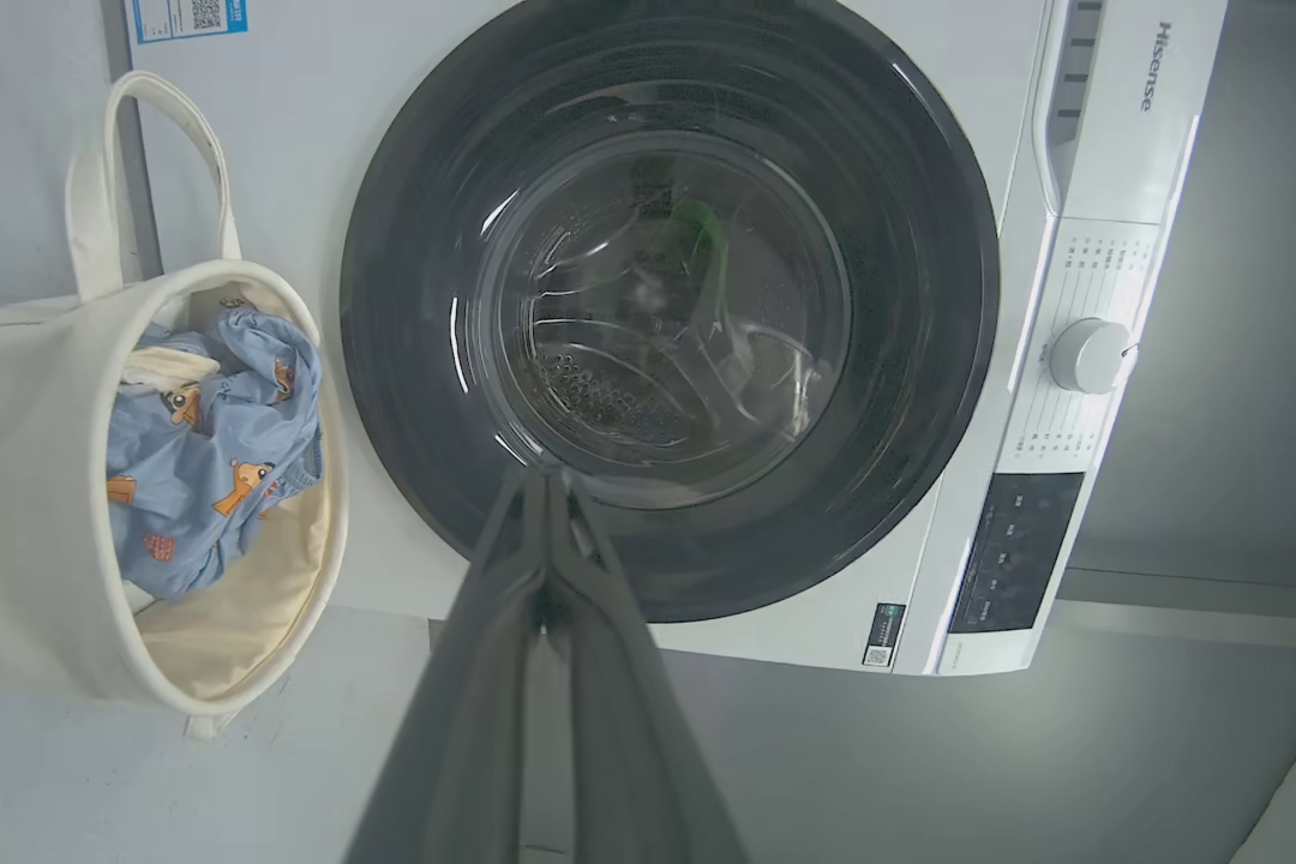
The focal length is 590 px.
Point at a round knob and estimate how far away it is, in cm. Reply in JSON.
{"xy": [1089, 355], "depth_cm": 44.1}
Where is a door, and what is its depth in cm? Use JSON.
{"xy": [672, 564], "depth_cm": 51.0}
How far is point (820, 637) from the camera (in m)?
0.545
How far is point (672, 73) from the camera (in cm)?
40.7
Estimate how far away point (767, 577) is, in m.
0.487
